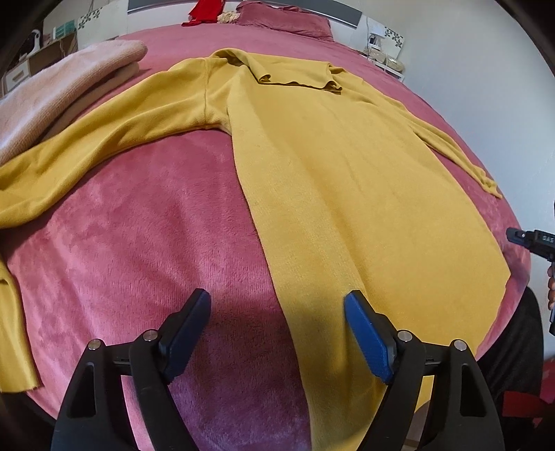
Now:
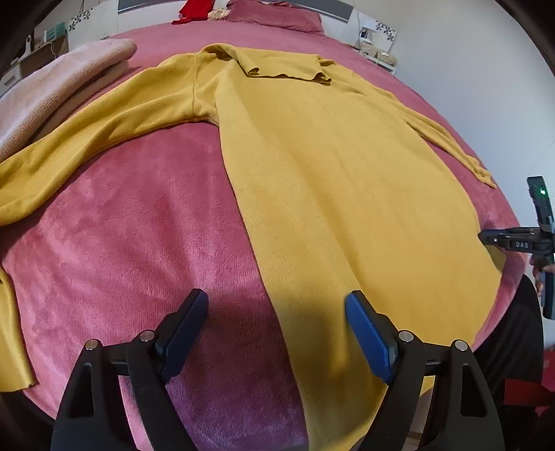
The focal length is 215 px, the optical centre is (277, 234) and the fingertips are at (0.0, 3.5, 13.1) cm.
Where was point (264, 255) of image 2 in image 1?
[280, 270]
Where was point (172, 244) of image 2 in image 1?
[182, 255]
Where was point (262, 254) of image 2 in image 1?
[277, 269]
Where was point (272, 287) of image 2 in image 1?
[285, 301]
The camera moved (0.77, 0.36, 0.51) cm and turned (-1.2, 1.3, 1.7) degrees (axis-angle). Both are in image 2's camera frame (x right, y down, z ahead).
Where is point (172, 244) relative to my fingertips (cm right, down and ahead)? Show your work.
In image 1: (182, 255)
Lens distortion: too large to triangulate
Estimated depth: about 12.1 cm
Right of the camera: about -6.5 cm
Down from the camera: about 0.6 cm
From the fingertips = (right, down, depth) - fingertips = (-6.5, 0.6, 12.1) - (0.0, 3.5, 13.1) = (-6.5, -2.9, -1.0) cm
Between the fingers? no
